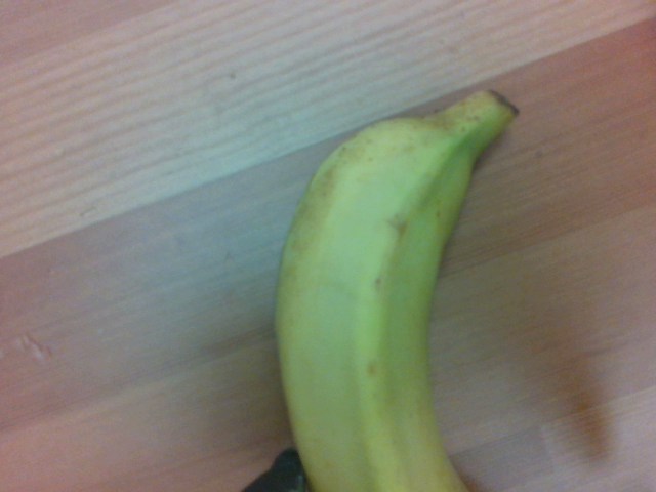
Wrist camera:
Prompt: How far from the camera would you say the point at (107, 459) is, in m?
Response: 0.138 m.

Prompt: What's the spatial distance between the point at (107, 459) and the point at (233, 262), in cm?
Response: 5.2 cm.

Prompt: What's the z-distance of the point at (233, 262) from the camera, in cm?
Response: 13.6 cm.

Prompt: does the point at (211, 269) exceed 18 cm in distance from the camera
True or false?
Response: False.

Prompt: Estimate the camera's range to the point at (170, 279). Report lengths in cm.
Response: 13.6 cm.

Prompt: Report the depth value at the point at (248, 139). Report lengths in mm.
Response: 134 mm.

